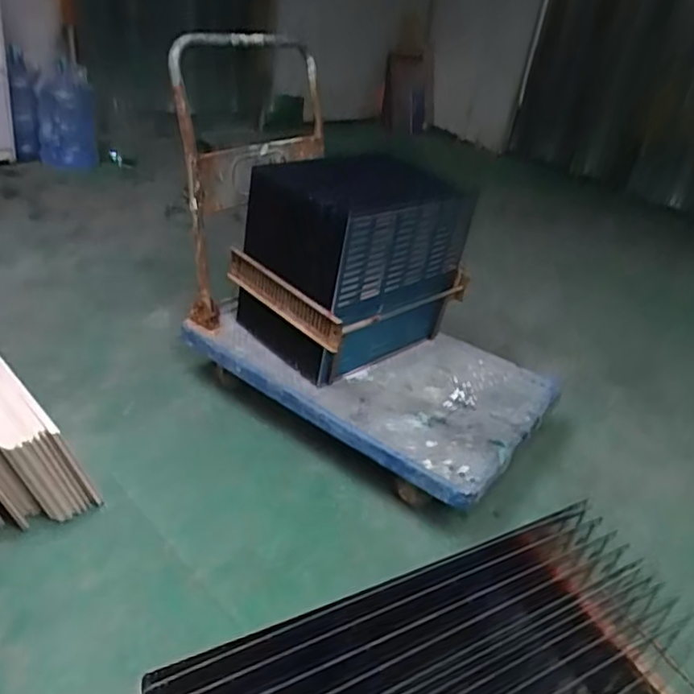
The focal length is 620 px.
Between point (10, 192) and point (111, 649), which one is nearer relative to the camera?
point (111, 649)

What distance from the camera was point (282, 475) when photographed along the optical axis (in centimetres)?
144.0

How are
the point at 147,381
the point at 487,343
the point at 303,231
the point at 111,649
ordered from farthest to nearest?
the point at 487,343, the point at 147,381, the point at 303,231, the point at 111,649

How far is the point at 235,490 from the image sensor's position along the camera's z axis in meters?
1.436

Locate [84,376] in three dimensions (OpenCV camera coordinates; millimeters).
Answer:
(-640, 72, 1514)

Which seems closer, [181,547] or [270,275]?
[181,547]

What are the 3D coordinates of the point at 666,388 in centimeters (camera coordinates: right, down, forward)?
(100.1, 13.0, 194.4)

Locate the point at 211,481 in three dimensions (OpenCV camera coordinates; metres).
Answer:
(-0.312, 0.308, 1.425)

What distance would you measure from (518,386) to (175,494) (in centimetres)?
89.0

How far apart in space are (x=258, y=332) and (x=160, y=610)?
709 mm

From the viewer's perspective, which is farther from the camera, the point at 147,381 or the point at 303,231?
the point at 147,381

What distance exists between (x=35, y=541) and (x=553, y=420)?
1316 mm

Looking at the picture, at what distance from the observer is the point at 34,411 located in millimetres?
1132

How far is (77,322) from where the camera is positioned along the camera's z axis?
61.25 inches

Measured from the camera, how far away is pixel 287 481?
4.705 feet

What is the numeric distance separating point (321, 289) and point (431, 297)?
36.1 cm

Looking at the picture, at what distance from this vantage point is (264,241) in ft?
4.711

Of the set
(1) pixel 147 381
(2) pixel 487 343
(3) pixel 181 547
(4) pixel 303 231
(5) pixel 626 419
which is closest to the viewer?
(3) pixel 181 547

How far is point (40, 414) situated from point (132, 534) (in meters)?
0.304

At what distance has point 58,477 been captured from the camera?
3.766ft

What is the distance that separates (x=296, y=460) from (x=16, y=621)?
0.631 meters

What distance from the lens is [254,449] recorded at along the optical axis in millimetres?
1476

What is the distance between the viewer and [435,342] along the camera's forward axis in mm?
1729
